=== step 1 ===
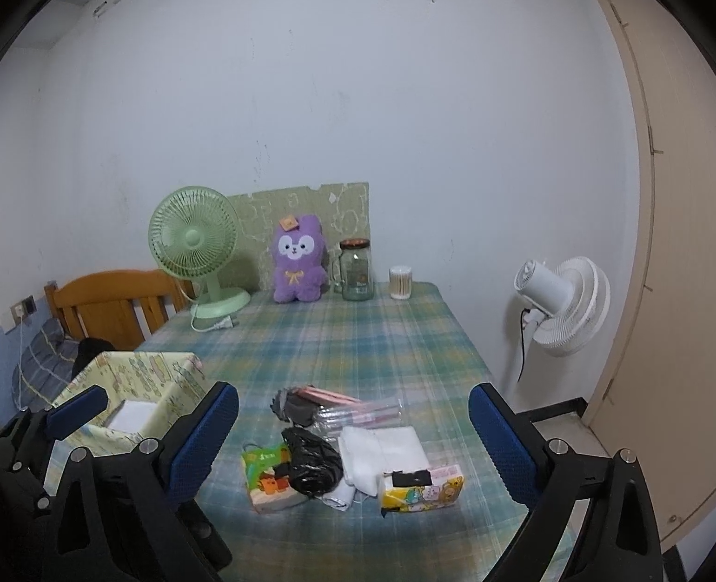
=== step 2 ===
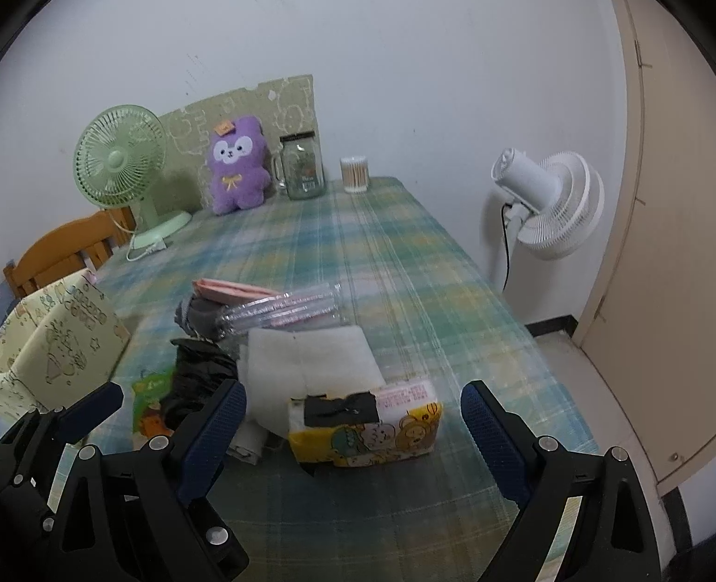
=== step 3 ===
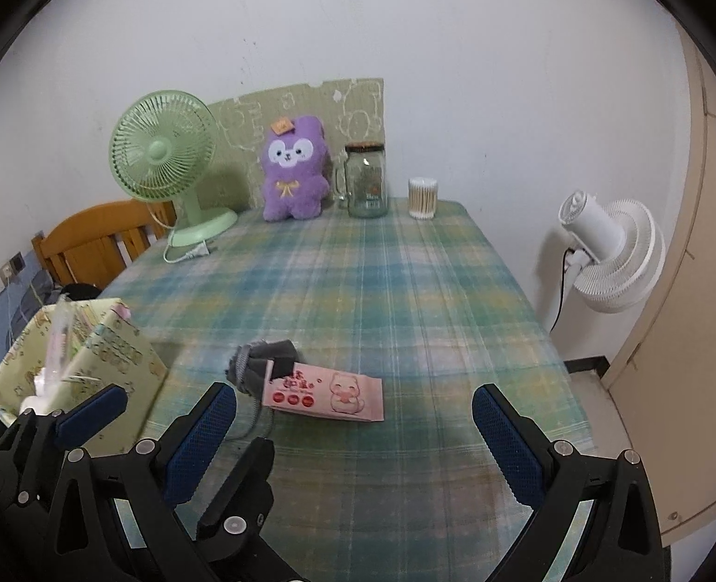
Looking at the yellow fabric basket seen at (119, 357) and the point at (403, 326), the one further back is the point at (403, 326).
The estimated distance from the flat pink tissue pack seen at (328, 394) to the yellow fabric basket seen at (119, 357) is 0.181m.
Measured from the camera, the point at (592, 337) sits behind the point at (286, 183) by 0.358m.
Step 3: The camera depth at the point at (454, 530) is 0.126m.
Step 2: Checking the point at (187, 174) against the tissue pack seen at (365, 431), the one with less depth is the tissue pack seen at (365, 431).
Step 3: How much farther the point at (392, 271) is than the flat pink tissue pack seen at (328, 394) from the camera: 0.169m.
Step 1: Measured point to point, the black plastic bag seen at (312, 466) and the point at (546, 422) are 1.313m apart.
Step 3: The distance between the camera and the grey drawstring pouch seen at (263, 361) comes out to 0.211m.
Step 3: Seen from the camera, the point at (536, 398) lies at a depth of 0.199m.
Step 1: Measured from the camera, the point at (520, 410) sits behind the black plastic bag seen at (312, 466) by 0.783m.
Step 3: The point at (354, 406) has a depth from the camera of 0.202m.
